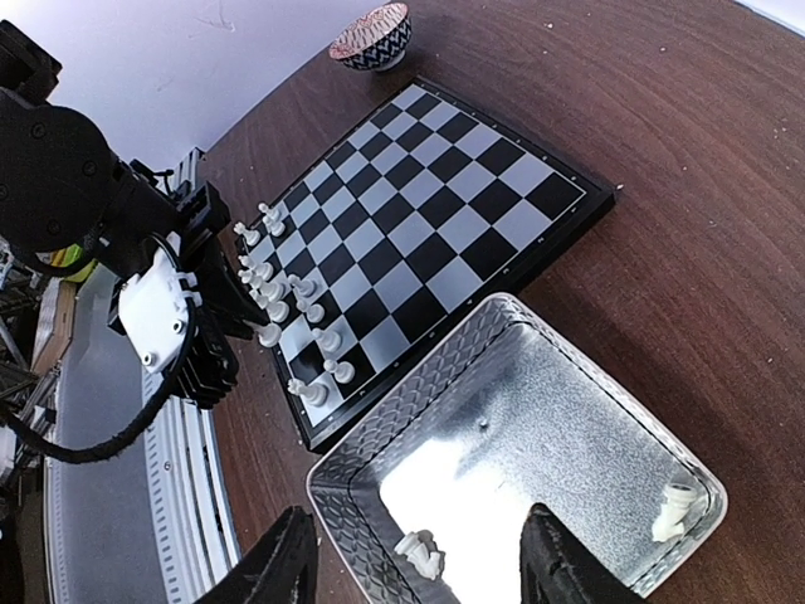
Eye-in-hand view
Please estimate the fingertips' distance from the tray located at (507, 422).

6.5 inches

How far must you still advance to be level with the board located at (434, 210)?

10.5 inches

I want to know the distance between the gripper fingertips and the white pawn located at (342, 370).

8.4 inches

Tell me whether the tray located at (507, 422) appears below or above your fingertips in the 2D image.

Above

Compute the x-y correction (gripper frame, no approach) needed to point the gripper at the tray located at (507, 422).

Right 2.3 inches; down 3.1 inches

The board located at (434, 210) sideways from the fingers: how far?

Right 0.7 inches

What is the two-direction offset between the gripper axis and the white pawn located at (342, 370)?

Left 2.0 inches; down 3.2 inches

